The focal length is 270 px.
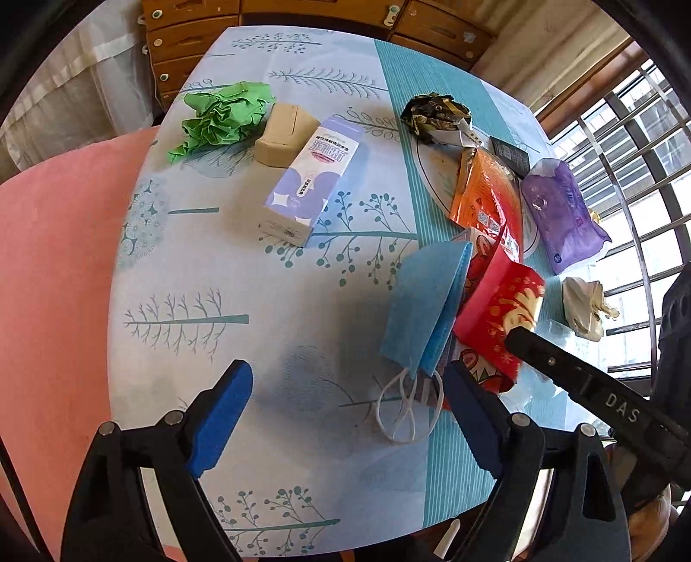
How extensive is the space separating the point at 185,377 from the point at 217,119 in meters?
0.186

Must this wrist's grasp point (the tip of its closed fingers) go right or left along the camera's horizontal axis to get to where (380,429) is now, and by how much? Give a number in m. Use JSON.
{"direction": "right", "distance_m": 0.026}

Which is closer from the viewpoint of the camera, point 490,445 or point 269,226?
point 490,445

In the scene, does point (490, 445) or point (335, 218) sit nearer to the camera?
point (490, 445)

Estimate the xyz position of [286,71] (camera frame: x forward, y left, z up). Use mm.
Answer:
(228, 68, 262)

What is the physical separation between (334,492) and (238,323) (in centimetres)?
13.9

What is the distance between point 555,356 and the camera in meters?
0.114

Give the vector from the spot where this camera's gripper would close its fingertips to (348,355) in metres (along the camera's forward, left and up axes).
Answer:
(0.048, -0.003, -0.008)

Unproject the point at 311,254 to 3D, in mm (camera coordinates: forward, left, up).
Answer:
(187, 24, 27)

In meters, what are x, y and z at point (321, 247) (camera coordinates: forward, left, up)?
(0.190, 0.017, 0.033)

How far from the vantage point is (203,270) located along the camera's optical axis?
16.5 cm

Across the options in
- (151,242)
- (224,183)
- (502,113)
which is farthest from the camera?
(502,113)

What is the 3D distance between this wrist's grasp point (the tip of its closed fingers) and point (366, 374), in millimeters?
55

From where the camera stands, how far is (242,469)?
5.59 inches

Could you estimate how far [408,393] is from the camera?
0.183 m

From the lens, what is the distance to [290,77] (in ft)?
0.743

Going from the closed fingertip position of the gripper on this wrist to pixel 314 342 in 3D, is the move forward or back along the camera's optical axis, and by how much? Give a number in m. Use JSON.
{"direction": "forward", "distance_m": 0.044}

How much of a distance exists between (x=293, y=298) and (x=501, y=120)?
449 mm

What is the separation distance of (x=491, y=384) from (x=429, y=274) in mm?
92

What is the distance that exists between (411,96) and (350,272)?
0.865ft

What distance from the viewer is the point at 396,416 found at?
177mm

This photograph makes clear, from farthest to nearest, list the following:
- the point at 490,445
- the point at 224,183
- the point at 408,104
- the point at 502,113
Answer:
the point at 502,113, the point at 408,104, the point at 224,183, the point at 490,445

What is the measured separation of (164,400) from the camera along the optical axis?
0.139m

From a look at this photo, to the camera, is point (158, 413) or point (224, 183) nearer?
point (158, 413)

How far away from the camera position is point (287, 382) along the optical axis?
164 millimetres

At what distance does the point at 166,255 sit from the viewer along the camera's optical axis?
0.523 ft

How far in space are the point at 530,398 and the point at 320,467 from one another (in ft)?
0.666
